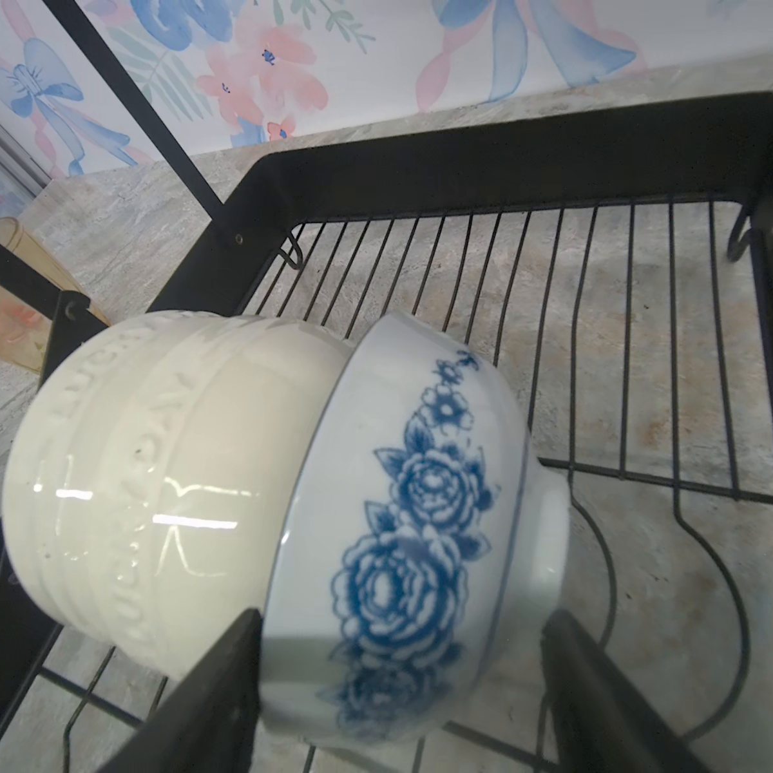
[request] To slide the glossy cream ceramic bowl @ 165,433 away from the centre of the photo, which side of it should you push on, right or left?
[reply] Right
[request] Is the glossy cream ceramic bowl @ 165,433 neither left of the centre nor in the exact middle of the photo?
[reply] No
